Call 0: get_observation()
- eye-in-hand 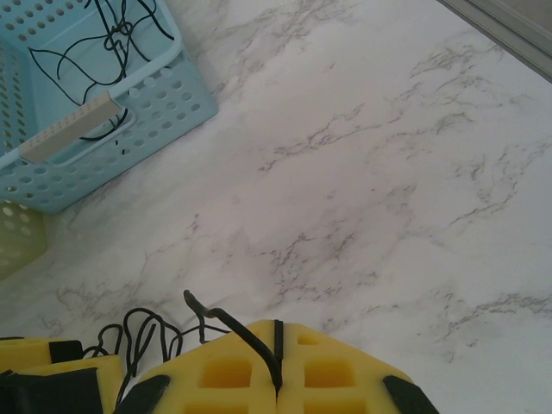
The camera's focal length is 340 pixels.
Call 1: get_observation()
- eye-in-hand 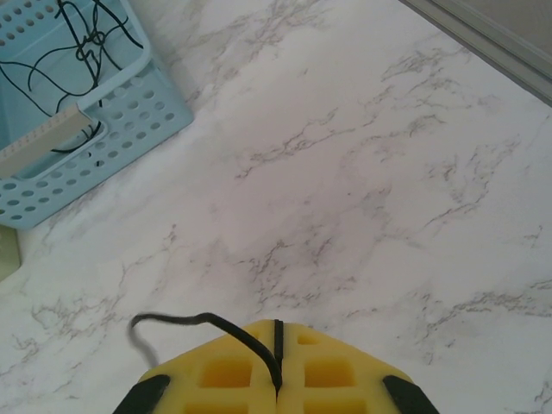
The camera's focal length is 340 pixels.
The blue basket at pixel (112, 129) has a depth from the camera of 26.5 cm.
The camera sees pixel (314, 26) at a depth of 31.0 cm.
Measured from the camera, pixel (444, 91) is 25.0 cm away.
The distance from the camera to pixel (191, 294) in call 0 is 23.7 cm.
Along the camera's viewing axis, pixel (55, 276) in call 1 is 29.4 cm out.
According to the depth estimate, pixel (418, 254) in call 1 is 21.6 cm from the camera.
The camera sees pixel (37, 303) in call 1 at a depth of 29.0 cm.
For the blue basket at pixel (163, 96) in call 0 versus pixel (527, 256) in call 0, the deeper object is the blue basket at pixel (163, 96) in call 0.
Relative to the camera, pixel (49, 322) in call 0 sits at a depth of 28.9 cm.
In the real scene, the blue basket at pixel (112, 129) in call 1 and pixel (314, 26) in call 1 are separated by 20.0 cm, point to point.
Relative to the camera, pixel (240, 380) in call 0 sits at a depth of 7.3 cm.
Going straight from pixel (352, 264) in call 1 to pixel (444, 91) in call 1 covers 14.6 cm.
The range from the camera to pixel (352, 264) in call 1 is 22.5 cm.
